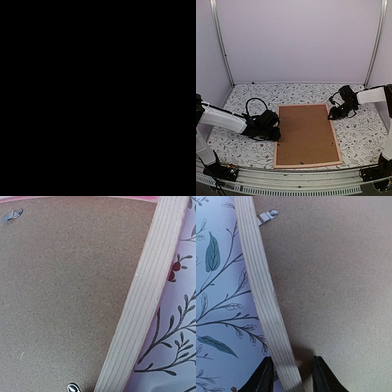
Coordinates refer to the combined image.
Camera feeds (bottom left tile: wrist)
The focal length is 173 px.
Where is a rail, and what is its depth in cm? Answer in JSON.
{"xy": [144, 297], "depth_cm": 8.6}
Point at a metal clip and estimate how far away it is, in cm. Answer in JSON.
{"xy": [73, 390], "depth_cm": 10.2}
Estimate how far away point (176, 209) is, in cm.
7.9
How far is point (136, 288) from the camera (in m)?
0.087
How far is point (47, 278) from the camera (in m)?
0.106
